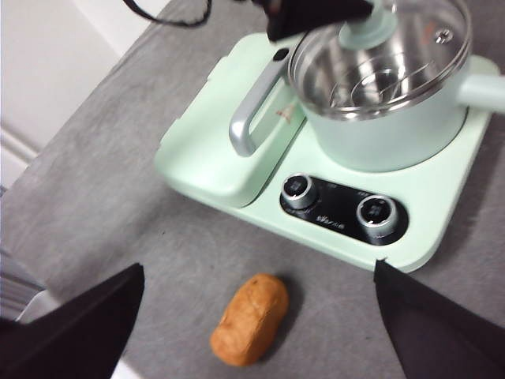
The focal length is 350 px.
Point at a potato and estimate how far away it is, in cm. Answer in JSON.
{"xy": [245, 333], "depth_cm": 33.6}
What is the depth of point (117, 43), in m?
1.514
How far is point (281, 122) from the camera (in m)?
0.412
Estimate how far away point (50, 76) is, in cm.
145.4
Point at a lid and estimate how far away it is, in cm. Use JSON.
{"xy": [364, 70], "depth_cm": 32.7}
